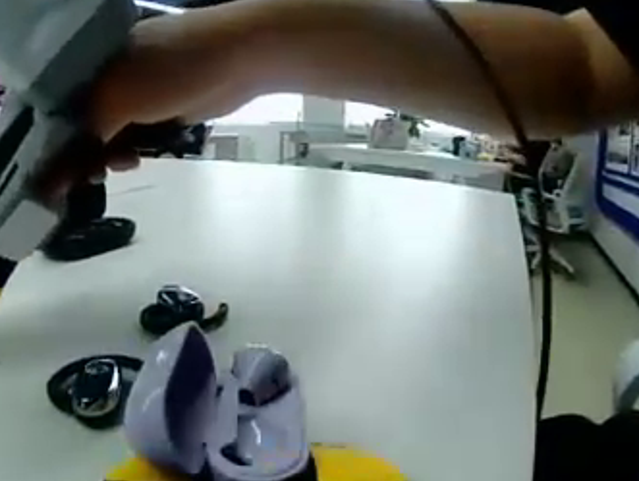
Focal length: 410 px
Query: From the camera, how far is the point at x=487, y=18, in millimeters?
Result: About 190mm
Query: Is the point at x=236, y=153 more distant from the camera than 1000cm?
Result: Nope
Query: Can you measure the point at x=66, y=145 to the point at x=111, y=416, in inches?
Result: About 4.4in
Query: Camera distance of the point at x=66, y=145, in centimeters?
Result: About 14.3cm
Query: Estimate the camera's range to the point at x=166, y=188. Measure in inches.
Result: About 24.5in
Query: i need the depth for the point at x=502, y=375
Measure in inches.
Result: About 6.8in
